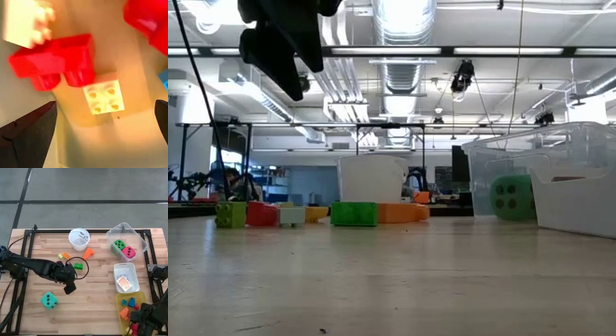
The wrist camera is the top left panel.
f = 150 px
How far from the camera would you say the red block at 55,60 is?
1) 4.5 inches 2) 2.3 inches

1

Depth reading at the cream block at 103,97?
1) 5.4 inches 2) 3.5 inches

1

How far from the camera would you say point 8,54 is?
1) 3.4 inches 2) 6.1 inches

2

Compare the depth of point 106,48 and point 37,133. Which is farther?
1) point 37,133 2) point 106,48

2

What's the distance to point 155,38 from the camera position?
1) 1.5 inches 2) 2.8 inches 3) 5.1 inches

2

